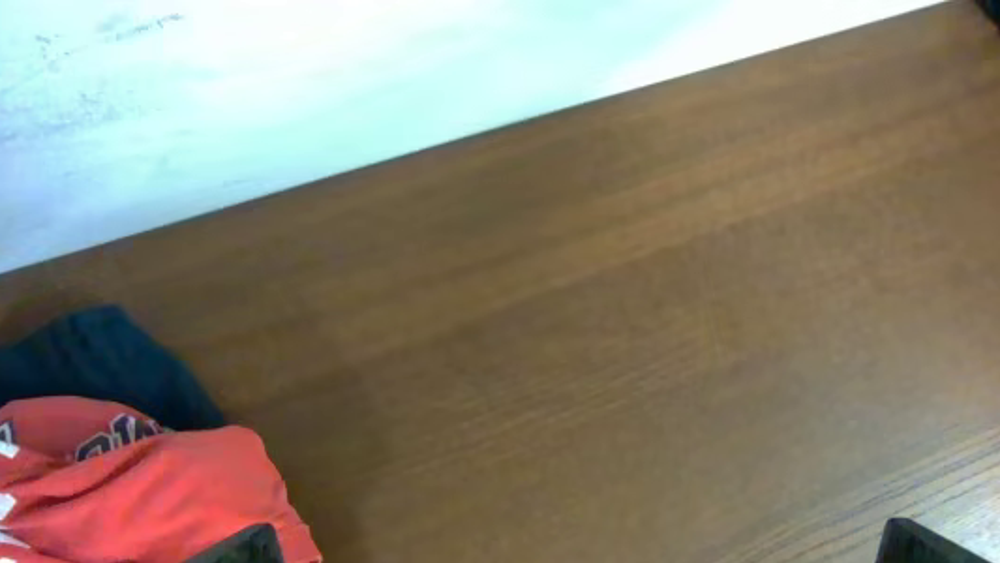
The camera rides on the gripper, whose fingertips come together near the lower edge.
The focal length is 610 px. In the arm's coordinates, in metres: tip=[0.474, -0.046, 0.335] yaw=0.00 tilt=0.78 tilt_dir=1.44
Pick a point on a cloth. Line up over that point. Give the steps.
Cloth: pixel (119, 494)
Spot straight below the gripper: (516, 538)
Error right in the image ≈ -0.195 m
Error up in the image ≈ 0.018 m
Image right, in the arm's axes = (cos(yaw), sin(yaw)) = (cos(0.00), sin(0.00)) = (1.000, 0.000)
Image up, in the arm's axes = (-sin(yaw), cos(yaw)) = (0.000, 1.000)
Move = error right · image right + error up · image up = -0.195 · (1.000, 0.000) + 0.018 · (0.000, 1.000) = (-0.195, 0.018) m
New position = tip + move = (0.474, -0.046) + (-0.195, 0.018) = (0.279, -0.028) m
Length of the move = √((-0.195)² + 0.018²) = 0.196 m
Lined up before moving (within 0.02 m)? 0.196 ≥ 0.02, so no
